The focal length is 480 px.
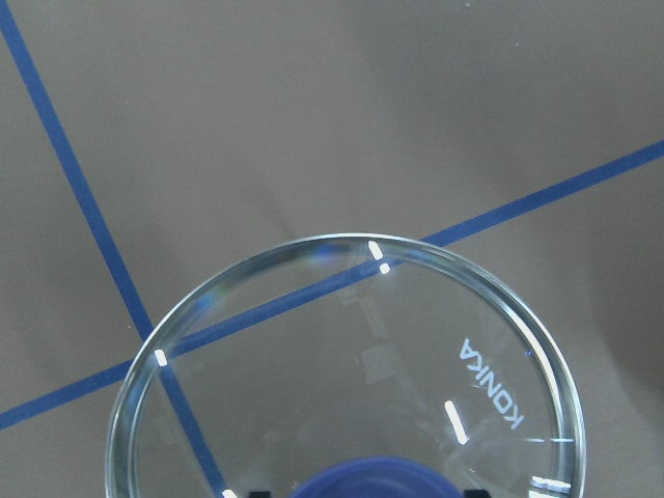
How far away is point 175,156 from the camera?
30.7 centimetres

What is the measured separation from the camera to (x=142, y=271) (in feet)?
1.020

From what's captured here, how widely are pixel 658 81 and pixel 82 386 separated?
0.430 meters

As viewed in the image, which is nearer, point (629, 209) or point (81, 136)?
point (81, 136)

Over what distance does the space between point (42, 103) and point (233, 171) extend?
12.6 centimetres

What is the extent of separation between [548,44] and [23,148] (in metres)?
0.342

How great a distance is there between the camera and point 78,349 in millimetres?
313

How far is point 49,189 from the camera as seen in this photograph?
0.999ft

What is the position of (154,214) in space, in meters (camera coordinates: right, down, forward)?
(-0.114, -0.024, 0.309)

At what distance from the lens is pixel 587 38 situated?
313mm

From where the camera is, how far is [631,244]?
1.066 feet

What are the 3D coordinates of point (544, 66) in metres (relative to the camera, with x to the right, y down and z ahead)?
(0.138, -0.120, 0.313)

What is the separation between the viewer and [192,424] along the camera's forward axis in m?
0.307

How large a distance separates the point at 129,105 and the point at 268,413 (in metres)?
0.213

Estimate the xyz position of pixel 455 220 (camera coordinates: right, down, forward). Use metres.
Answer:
(0.082, -0.020, 0.318)

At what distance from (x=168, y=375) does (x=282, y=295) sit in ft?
0.295

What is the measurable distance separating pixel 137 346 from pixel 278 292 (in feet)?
0.326

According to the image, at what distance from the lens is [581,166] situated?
319 mm

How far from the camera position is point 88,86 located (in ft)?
0.987

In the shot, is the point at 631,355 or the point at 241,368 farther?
the point at 631,355

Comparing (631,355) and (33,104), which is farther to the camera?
(631,355)
